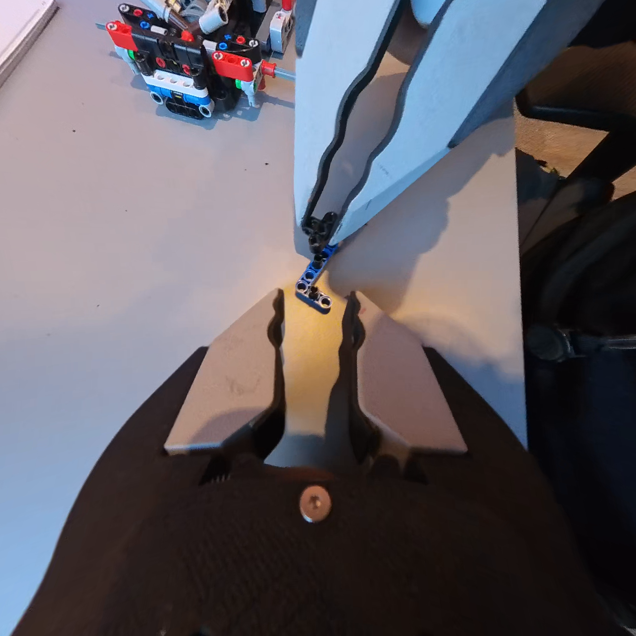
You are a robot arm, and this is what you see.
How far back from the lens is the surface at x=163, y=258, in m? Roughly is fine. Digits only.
0.16
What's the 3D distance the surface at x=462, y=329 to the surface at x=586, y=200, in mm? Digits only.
265
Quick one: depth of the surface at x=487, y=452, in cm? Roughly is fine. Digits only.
6
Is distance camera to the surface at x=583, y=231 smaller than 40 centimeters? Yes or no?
yes
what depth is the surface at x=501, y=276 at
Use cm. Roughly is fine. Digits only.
17
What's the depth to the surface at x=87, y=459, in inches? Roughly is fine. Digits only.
5
